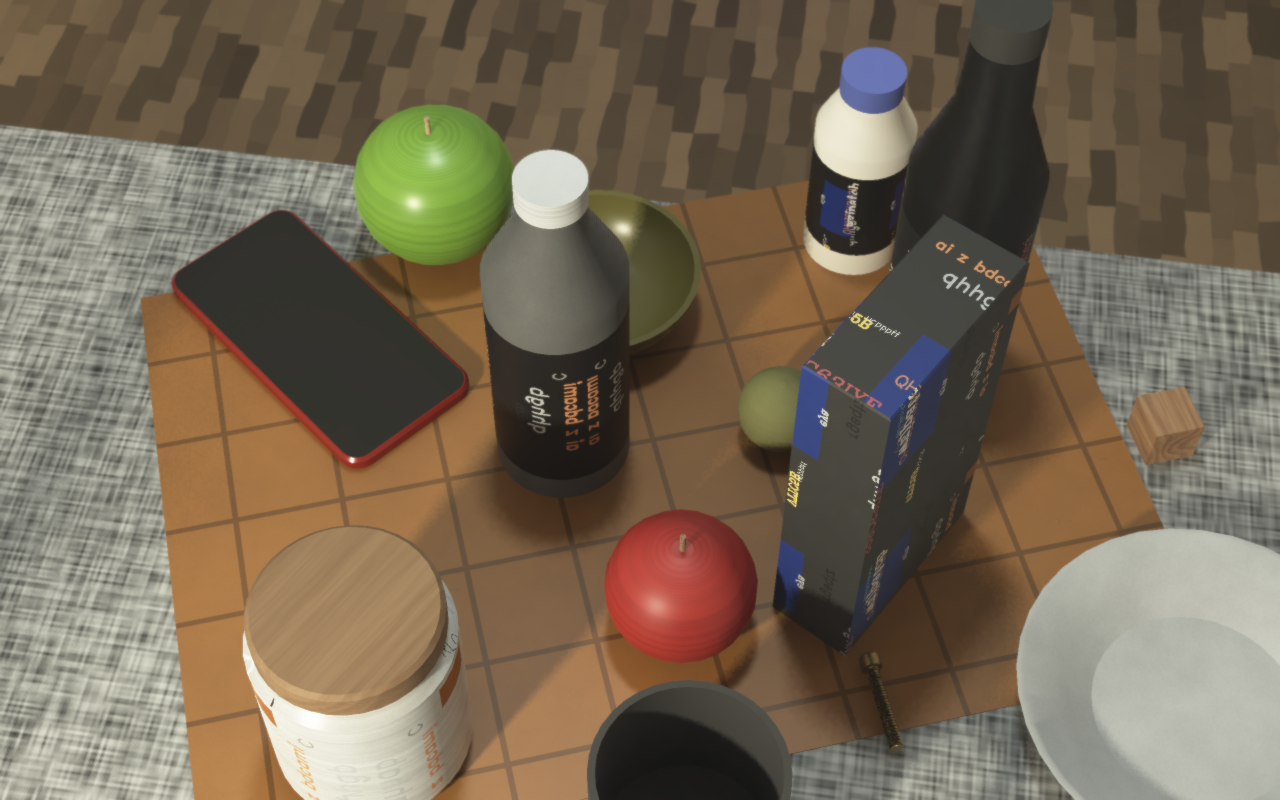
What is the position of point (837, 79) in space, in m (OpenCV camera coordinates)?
(0.205, -0.333, 1.992)

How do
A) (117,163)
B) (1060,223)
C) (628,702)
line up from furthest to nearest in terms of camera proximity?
(1060,223)
(117,163)
(628,702)

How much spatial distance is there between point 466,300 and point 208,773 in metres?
0.271

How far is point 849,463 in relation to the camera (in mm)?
727

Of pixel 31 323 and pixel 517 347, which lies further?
pixel 31 323

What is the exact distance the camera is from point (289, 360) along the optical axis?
91.8 centimetres

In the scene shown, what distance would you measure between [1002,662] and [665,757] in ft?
0.515

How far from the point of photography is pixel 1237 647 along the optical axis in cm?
83.5

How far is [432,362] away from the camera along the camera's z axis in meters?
0.918

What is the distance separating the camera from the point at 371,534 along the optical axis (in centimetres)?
74.5

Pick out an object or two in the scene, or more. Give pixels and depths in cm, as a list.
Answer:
- ball [770, 407]: 86.9 cm
- phone [321, 338]: 92.6 cm

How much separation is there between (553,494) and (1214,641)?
0.301 metres

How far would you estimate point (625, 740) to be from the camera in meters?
0.760

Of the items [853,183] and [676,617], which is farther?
[853,183]

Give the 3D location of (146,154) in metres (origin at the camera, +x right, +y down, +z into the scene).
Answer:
(-0.260, -0.129, 1.008)

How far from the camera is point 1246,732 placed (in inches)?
31.94

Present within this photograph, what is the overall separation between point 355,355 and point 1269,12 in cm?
144.8

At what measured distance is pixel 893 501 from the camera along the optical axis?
0.757m
